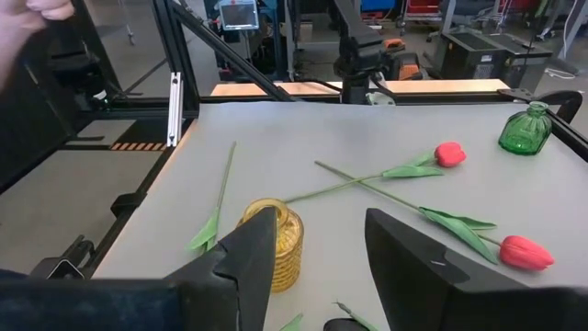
Query: When painting this scene from back to front, would the yellow vase located at (290, 228) be painted before the stem located at (329, 168)?
Result: No.
Query: Which direction should the stem located at (329, 168) be pushed, toward the camera or away from the camera, so it ends up the same distance from the lens as the yellow vase located at (290, 228)?
Result: Toward the camera.
